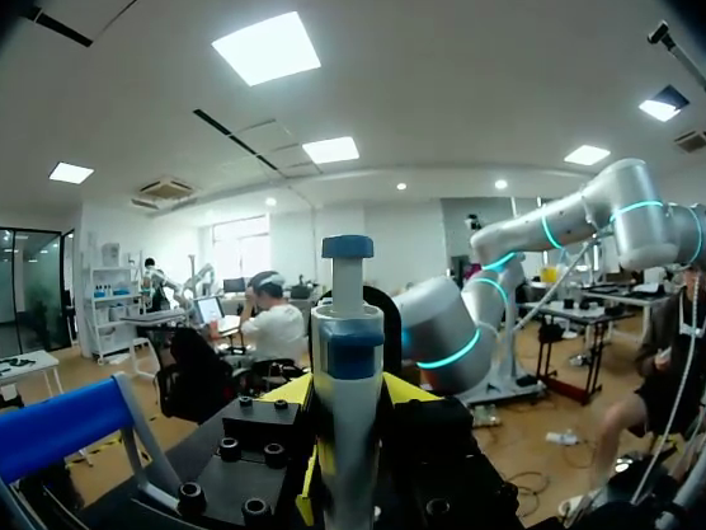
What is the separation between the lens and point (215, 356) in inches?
45.91

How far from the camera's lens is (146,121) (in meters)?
1.637

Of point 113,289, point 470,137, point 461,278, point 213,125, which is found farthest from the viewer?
point 461,278

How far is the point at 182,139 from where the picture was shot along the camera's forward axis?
7.078 ft

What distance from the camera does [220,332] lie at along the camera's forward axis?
184.6cm

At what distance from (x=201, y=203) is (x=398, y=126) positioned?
11.351 ft

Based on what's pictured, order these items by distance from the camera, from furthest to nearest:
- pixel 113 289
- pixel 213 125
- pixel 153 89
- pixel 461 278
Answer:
pixel 461 278, pixel 113 289, pixel 213 125, pixel 153 89

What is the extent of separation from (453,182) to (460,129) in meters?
1.696

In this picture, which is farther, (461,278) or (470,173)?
(461,278)

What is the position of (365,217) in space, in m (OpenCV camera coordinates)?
(0.243, -0.937, 5.334)

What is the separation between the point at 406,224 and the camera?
5.289m

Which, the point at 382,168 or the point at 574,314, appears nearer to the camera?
the point at 574,314

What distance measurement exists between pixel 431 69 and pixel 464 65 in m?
0.268

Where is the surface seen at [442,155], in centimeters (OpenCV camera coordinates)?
(123.1, -150.4, 335.4)

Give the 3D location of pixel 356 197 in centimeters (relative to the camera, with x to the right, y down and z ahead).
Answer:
(6.4, -126.9, 498.5)

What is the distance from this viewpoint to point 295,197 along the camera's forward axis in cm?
465.0

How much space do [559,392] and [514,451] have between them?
3.165 feet

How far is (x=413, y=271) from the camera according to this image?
5227 millimetres

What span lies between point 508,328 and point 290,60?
2.752 m

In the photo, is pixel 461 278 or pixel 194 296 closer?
pixel 194 296

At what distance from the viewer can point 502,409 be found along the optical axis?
166.4 centimetres

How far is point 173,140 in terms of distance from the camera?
2114 millimetres

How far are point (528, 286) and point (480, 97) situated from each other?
151.01 inches
